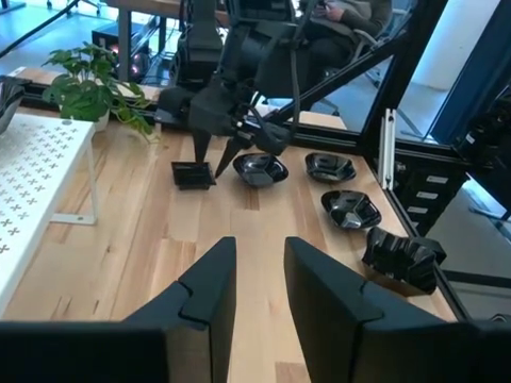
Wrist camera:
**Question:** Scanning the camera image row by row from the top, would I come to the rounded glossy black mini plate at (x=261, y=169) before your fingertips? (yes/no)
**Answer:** yes

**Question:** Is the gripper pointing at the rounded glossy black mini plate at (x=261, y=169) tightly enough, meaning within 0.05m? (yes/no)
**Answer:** no

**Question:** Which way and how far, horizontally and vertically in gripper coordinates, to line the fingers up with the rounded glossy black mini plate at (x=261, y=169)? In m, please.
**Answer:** right 0.036m and down 0.093m

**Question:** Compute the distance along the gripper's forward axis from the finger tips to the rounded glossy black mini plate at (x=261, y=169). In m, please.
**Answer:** 0.432m

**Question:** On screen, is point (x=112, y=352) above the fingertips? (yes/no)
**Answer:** no

